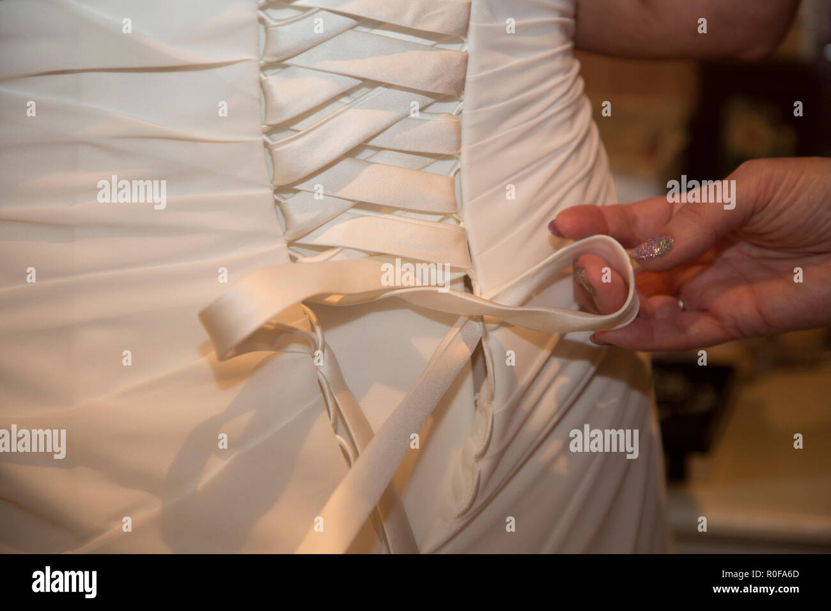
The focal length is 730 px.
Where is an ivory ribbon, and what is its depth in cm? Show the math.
Location: (439, 368)
Endpoints: (219, 358), (631, 271)
Apparent size = sqrt((631 - 219)^2 + (358 - 271)^2) = 421 px
Physical size ≈ 17.0 cm
Distance = focal length * physical size / apparent size = 730 * 17.0 / 421 = 29.5 cm
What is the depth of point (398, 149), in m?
0.319
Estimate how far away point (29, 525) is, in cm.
29.9
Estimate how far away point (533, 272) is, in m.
0.324
